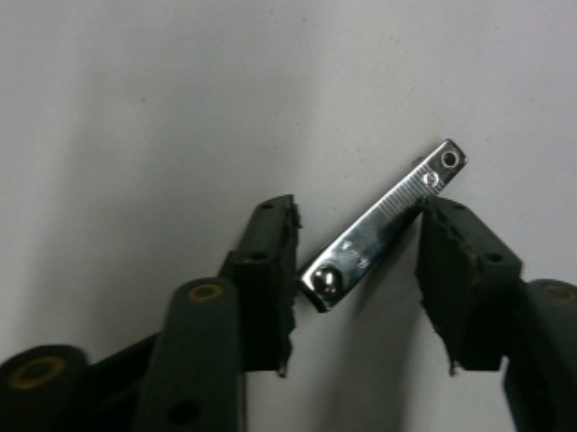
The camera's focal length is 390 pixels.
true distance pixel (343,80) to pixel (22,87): 94 millimetres
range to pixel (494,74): 109 millimetres
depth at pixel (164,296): 113 millimetres
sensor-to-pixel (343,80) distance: 113 millimetres
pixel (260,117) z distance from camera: 114 millimetres
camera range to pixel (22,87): 121 millimetres
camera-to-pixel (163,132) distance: 117 millimetres
